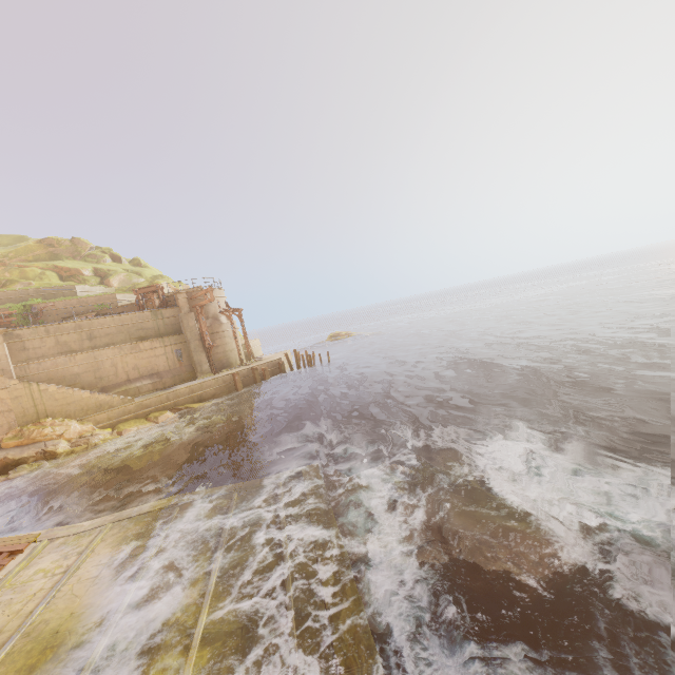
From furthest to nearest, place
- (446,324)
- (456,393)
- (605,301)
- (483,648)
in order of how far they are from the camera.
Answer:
1. (446,324)
2. (605,301)
3. (456,393)
4. (483,648)

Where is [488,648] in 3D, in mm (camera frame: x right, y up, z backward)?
(2212, -4540, -4934)

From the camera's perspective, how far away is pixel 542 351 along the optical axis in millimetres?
21969

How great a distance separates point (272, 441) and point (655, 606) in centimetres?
1339

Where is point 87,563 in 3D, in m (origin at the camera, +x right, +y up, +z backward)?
(-5.74, -5.18, -7.73)

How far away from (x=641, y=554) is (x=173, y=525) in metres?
10.0

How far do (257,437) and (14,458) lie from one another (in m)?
11.8

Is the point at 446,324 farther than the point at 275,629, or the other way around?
the point at 446,324

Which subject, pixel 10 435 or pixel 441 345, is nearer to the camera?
pixel 10 435

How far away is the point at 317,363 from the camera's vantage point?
38.5 metres

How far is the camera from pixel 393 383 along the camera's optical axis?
72.3 feet

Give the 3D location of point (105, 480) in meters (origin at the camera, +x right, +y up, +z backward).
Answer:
(-9.98, -6.16, -14.55)

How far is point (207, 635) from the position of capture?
534 cm

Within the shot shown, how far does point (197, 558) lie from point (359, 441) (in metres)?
7.66

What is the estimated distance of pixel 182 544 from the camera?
785 centimetres

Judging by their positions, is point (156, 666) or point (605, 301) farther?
point (605, 301)

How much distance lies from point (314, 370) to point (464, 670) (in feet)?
84.4

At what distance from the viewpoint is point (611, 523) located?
6.44m

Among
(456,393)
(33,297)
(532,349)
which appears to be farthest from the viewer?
(33,297)

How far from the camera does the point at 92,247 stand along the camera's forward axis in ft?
131

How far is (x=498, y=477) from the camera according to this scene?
29.3ft

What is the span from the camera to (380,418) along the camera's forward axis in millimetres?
16047

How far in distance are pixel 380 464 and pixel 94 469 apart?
13.6m
